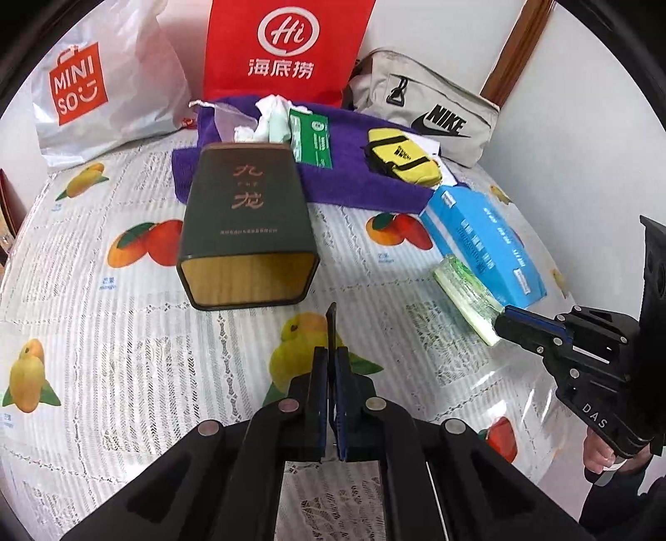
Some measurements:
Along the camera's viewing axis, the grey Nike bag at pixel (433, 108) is 35.2 cm out.
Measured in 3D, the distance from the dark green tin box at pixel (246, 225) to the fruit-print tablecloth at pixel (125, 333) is 11.7 cm.
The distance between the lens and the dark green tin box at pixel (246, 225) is 13.1 cm.
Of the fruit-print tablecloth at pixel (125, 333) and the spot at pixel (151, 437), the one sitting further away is the fruit-print tablecloth at pixel (125, 333).
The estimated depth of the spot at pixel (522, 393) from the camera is 19.3 cm.
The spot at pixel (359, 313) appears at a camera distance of 19.6 cm.
